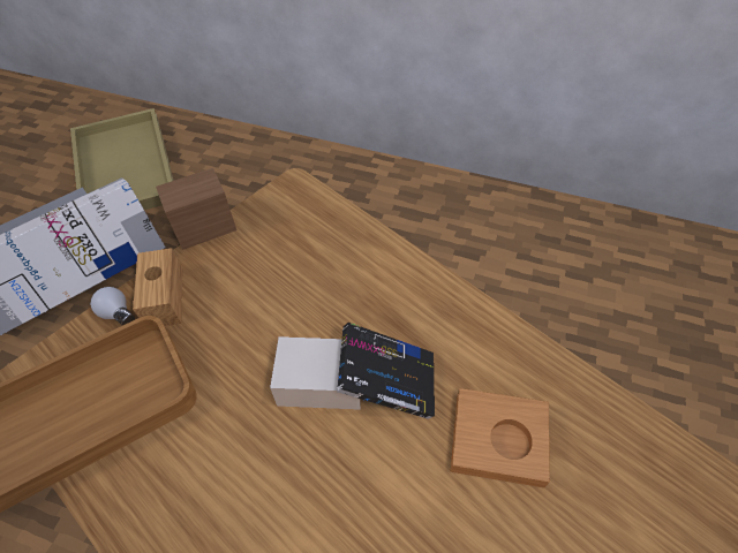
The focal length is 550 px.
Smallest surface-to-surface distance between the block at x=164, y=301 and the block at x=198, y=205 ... 0.026 m
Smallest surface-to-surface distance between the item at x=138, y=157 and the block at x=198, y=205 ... 0.032 m
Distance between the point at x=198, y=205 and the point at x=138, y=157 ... 0.176 m
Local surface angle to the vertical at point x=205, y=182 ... 90°
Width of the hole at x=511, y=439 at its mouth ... 0.033 m
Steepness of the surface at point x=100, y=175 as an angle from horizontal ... 0°
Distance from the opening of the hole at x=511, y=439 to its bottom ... 0.011 m
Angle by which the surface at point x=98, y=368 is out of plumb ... 90°
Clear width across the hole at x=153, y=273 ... 0.016 m
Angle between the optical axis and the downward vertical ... 36°
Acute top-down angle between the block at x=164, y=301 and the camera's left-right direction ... 80°
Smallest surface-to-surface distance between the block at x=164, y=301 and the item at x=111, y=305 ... 0.006 m
